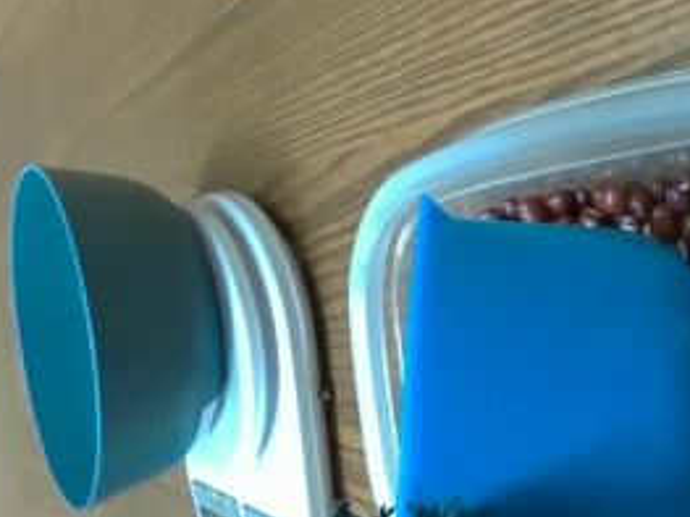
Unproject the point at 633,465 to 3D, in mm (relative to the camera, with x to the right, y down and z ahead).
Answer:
(37, 27, 107)

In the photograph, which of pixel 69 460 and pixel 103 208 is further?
pixel 69 460

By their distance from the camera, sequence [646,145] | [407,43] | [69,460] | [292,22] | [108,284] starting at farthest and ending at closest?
[69,460] > [292,22] > [108,284] > [407,43] > [646,145]

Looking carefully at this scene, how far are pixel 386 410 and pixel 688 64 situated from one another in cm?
12.1

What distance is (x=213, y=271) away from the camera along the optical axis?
406 mm

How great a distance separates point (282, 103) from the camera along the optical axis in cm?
41.5

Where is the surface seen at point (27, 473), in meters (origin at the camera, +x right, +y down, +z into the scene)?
(-0.402, 0.275, 1.122)

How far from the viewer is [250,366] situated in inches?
15.29

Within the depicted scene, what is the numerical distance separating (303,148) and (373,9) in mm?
84

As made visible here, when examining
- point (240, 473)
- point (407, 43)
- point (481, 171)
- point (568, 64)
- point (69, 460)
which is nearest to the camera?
point (481, 171)

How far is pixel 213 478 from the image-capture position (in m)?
0.49

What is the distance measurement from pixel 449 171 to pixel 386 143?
0.15m

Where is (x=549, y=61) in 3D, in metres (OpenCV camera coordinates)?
(0.063, -0.061, 0.257)

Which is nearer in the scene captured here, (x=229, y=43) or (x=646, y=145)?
(x=646, y=145)

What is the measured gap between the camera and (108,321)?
14.03 inches

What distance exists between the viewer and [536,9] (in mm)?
261

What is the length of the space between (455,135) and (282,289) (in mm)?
129

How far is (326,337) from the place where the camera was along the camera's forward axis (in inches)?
15.69

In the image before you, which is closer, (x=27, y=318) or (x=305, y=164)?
(x=305, y=164)

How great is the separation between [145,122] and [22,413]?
2.258ft

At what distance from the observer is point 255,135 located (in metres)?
0.44

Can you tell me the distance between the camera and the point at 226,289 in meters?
0.40

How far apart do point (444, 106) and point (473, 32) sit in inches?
1.17
